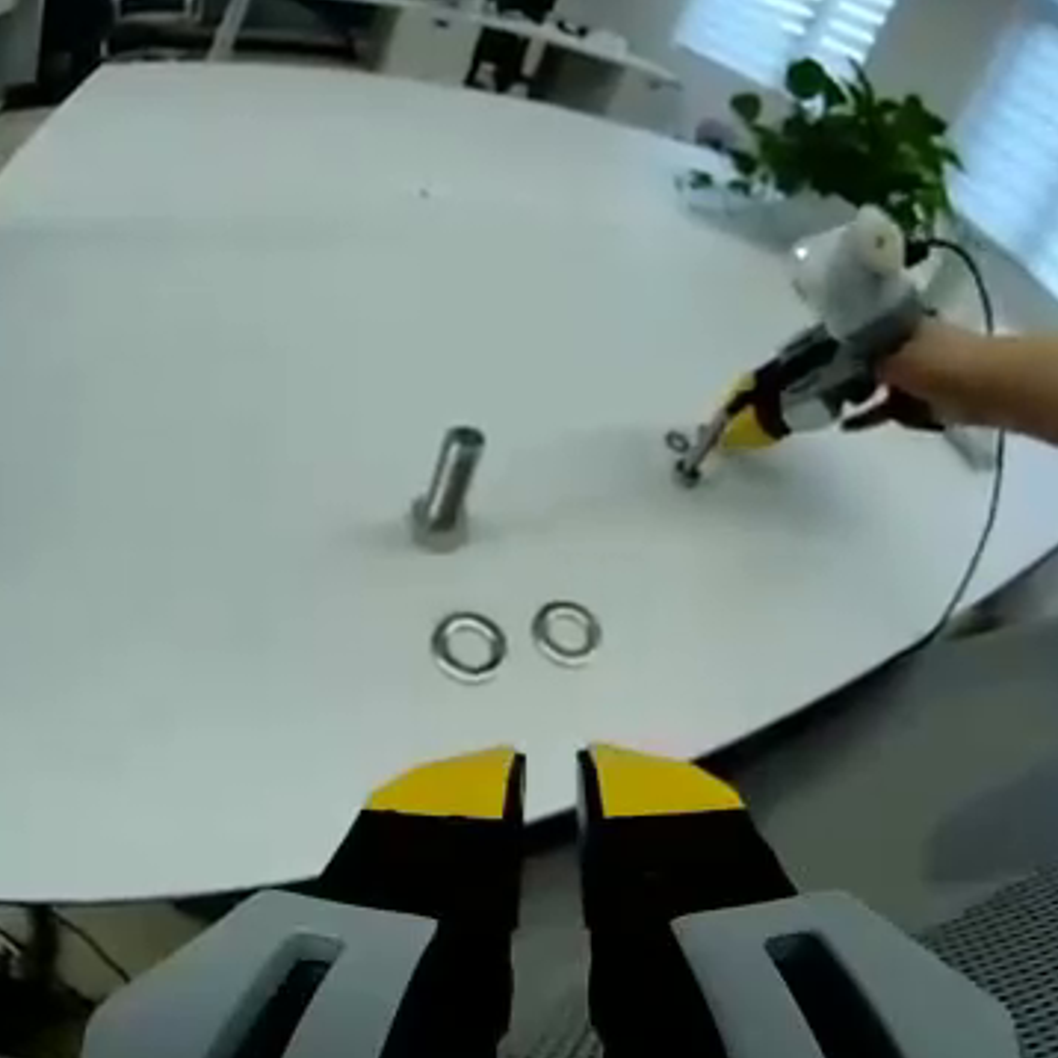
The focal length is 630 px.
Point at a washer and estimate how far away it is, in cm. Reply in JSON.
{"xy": [453, 625], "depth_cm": 29.0}
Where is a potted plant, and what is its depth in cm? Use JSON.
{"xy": [852, 143], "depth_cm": 78.3}
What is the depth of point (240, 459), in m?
0.313
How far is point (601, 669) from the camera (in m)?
0.300
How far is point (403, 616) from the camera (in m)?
0.285
